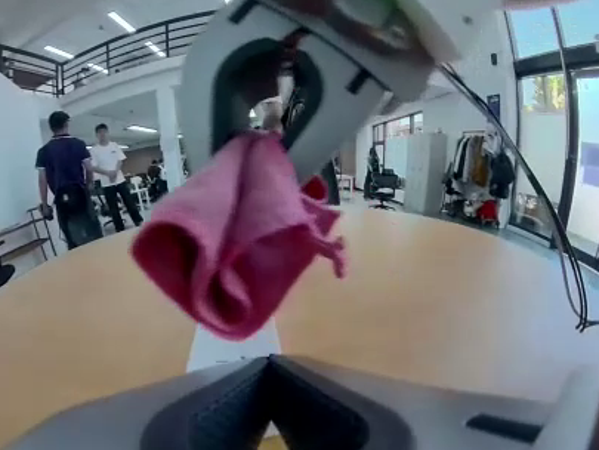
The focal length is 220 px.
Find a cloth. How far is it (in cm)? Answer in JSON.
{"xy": [228, 242], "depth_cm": 8.9}
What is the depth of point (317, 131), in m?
0.11
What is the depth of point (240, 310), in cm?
9.4
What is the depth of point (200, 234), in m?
0.08
